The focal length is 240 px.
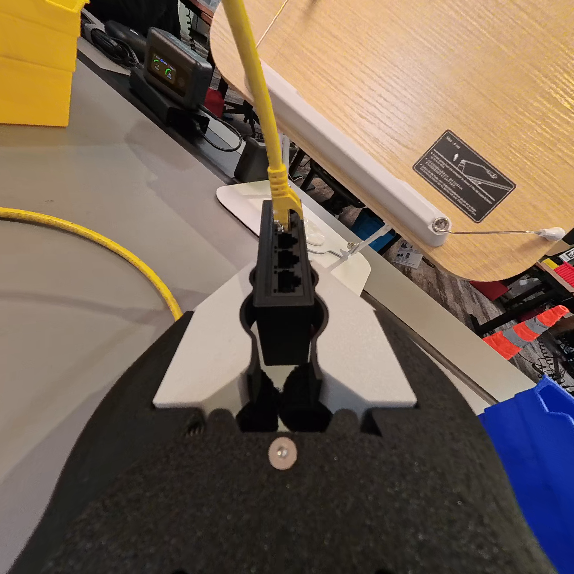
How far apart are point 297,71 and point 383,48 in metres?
0.07

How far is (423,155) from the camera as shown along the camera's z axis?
7.71 inches

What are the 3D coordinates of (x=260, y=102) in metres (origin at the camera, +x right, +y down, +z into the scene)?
(-0.010, -0.070, 0.091)

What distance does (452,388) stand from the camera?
0.07 meters

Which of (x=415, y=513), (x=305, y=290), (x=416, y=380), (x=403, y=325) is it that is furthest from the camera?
(x=403, y=325)

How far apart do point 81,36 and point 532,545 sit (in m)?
0.69

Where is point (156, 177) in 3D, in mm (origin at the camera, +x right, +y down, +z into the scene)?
(-141, -118, 259)

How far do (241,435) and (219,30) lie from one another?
0.31m

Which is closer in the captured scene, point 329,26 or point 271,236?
point 271,236

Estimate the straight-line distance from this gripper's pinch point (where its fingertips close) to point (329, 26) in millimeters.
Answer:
209

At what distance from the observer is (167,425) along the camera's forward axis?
5.8 centimetres

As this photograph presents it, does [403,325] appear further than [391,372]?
Yes

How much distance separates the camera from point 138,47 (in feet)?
1.41

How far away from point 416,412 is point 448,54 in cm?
26.7

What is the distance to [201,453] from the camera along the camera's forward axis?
4.9 centimetres

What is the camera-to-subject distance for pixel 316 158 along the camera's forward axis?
0.687 ft

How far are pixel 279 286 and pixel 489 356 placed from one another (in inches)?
19.42

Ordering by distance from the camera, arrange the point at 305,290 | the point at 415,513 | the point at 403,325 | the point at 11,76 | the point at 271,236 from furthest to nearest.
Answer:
the point at 403,325, the point at 11,76, the point at 271,236, the point at 305,290, the point at 415,513

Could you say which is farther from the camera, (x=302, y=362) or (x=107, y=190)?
(x=107, y=190)

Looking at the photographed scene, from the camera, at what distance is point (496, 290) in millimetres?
3520

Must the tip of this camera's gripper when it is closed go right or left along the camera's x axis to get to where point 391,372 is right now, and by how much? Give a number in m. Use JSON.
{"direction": "right", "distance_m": 0.031}

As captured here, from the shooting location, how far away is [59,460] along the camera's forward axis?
102 millimetres

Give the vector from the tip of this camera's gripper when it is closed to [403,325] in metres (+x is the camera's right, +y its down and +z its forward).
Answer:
(0.162, 0.068, 0.181)

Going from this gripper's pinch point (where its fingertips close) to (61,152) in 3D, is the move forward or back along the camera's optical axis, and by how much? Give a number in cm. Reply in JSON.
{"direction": "forward", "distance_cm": 6.0}

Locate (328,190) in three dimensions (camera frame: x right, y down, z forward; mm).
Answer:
(505, -1163, 2914)

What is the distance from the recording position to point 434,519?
0.04m

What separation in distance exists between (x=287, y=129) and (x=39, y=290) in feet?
0.69
